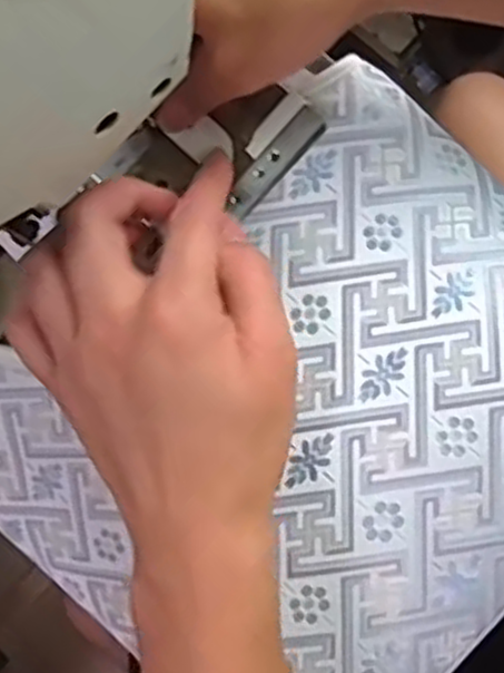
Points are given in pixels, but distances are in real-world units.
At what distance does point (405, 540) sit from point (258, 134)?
19.4cm

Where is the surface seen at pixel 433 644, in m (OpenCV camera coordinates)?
(0.083, 0.136, 0.384)

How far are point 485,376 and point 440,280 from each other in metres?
0.047

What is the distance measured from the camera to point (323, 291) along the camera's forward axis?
0.365 meters

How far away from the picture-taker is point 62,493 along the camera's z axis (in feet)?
1.377

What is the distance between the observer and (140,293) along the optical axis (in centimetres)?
32.3

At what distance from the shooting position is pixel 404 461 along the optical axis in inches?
14.43

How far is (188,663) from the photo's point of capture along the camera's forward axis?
0.325 metres

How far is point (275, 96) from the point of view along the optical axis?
367 mm

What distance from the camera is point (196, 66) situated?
33.2 centimetres

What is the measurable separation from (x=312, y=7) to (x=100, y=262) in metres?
0.127

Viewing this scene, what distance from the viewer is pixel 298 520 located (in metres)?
0.379

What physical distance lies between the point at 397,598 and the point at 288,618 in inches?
1.95

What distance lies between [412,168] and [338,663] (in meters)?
0.225

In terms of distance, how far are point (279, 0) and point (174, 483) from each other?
0.184 metres

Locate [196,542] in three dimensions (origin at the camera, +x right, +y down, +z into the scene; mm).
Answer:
(-19, 73, 321)

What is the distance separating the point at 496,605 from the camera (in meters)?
0.377

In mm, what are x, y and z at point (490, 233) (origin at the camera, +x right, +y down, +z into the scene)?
(111, -48, 365)
